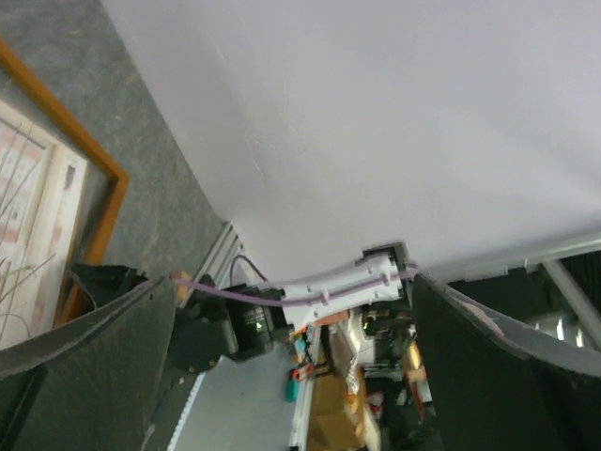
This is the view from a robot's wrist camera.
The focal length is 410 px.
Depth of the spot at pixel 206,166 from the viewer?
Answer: It's 0.952 m away.
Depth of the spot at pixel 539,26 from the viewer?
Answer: It's 0.738 m away.
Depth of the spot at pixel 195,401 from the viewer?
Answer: It's 0.707 m away.
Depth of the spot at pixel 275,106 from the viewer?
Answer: It's 0.864 m away.
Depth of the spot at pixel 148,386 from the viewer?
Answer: It's 0.118 m away.
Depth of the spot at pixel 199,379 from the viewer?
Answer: It's 0.736 m away.
